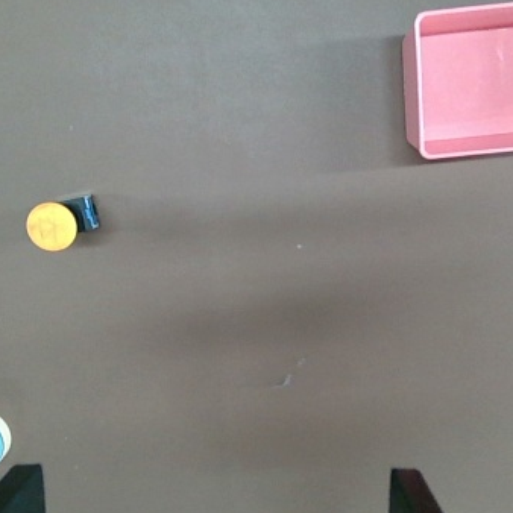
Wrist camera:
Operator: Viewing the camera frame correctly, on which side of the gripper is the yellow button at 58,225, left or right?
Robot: Left
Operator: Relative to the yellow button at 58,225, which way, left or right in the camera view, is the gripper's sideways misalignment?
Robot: Right
